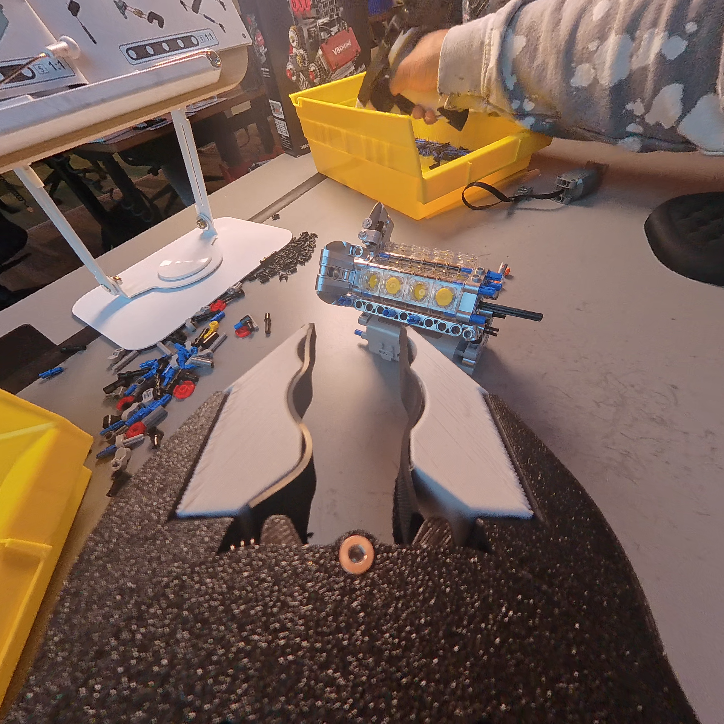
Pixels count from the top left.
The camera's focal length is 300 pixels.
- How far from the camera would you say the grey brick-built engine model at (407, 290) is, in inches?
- 7.1 in
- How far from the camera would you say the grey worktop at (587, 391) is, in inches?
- 7.6 in
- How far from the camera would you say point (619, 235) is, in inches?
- 11.5 in
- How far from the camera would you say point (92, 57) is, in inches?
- 8.3 in
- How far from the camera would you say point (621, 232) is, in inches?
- 11.5 in
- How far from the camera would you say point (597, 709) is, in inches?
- 1.5 in
